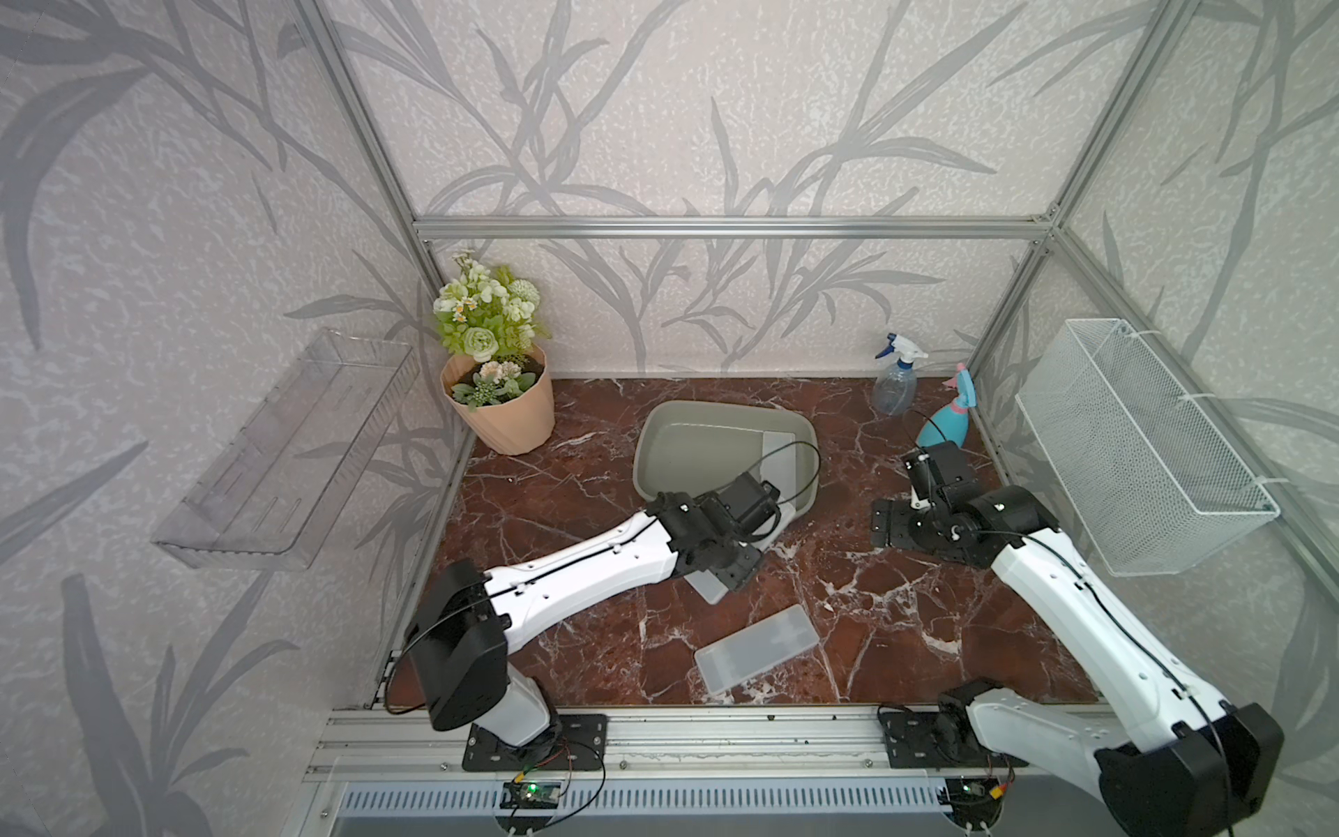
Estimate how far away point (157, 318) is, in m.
0.54
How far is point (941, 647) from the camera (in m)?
0.85
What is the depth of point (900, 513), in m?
0.71
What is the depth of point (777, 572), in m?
0.93
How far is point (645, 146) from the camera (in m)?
0.88
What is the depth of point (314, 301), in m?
0.75
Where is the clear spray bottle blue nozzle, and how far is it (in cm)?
(895, 389), 116.7 cm
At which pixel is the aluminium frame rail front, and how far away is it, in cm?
(644, 746), 75.8 cm
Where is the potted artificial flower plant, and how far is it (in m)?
(501, 383), 0.958 m
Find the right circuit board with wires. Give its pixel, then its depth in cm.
(976, 803), 72.5 cm
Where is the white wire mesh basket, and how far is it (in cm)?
(1164, 498), 61.3 cm
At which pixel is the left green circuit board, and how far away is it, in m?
(514, 794), 0.713 m
